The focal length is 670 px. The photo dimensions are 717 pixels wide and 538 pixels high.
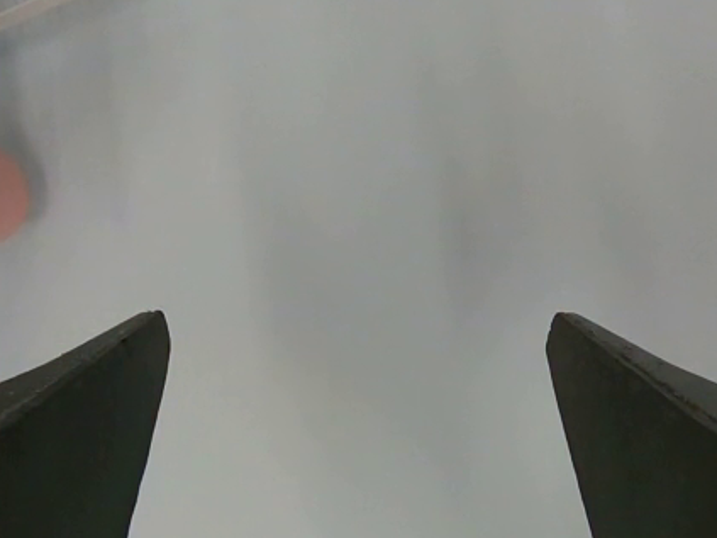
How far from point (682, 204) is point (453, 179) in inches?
4.44

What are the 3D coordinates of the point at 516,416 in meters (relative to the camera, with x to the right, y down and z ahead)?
(0.081, 0.076, 0.343)

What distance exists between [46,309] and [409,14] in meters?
0.302

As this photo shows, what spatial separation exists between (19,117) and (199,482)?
27.5 cm

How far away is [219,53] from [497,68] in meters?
0.169

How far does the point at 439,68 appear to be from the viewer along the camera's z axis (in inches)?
13.95

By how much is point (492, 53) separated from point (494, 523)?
9.68 inches

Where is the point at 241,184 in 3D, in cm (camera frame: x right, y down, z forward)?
(-7.0, -5.1, 39.5)

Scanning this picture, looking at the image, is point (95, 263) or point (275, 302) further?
point (95, 263)

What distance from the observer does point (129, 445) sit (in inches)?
5.00

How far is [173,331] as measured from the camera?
0.411 m

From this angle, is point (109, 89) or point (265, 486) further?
point (109, 89)

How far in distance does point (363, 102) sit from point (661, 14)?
157 millimetres

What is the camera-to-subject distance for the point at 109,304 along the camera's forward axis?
16.83 inches

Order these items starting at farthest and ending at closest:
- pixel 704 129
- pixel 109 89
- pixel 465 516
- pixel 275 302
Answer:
1. pixel 109 89
2. pixel 275 302
3. pixel 465 516
4. pixel 704 129

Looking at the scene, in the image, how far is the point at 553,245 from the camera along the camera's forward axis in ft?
1.101

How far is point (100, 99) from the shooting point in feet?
1.410

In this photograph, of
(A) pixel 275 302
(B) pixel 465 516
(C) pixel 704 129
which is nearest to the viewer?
(C) pixel 704 129

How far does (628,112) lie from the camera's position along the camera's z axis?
323 mm

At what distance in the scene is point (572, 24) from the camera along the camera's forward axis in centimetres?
33.1

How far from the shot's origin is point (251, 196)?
0.393 meters

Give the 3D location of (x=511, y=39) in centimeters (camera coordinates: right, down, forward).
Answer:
(8.0, -11.9, 34.2)

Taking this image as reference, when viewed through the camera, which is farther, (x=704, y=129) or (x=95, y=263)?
(x=95, y=263)
